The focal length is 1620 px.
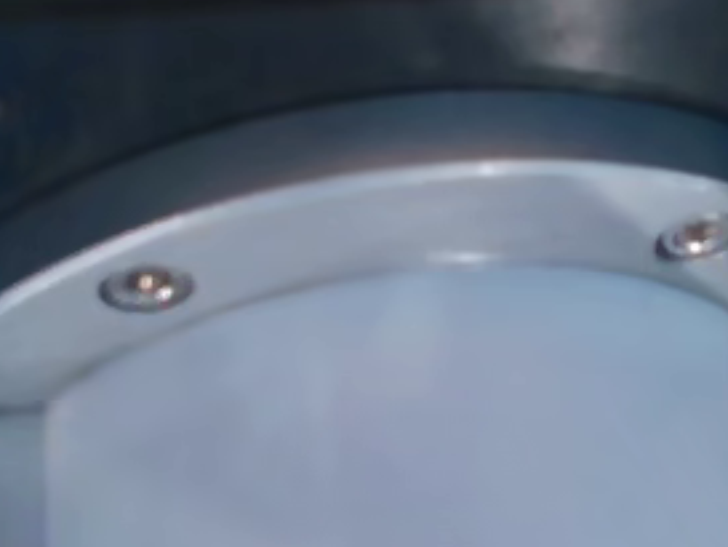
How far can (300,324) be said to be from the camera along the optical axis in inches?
6.02

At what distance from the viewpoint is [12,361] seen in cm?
15.8

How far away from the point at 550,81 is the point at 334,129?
0.021 m

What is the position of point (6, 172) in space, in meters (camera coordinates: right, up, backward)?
(-0.032, 0.009, -0.149)

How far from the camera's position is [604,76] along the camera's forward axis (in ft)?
0.491

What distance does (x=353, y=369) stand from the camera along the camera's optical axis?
15.0 cm

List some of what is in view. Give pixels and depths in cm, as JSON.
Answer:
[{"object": "black plate", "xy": [374, 28], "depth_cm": 14.0}]

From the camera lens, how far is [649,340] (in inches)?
6.22

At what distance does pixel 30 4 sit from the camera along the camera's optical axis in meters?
0.134

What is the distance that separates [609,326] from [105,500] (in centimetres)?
5.0

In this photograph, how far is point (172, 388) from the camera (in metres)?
0.155

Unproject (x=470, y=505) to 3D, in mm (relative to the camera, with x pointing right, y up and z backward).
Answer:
(9, -20, -144)

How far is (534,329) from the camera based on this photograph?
15.4cm

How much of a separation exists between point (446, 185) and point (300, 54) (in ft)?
0.057
